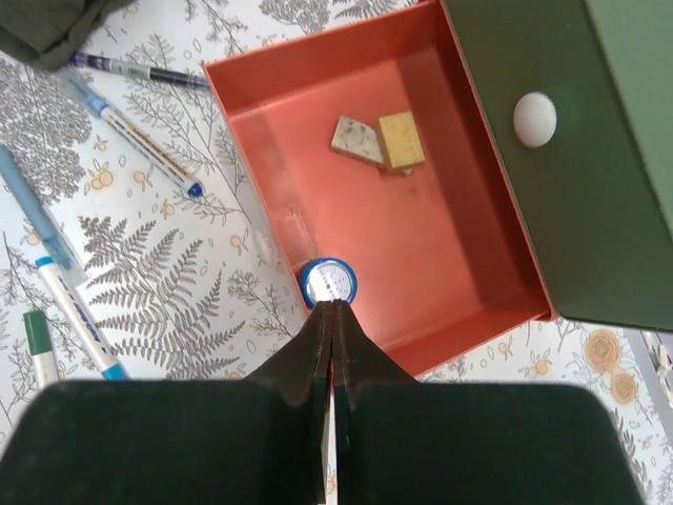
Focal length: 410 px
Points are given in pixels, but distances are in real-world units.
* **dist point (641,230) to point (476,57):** 11 cm.
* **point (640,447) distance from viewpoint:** 38 cm.
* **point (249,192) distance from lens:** 33 cm.
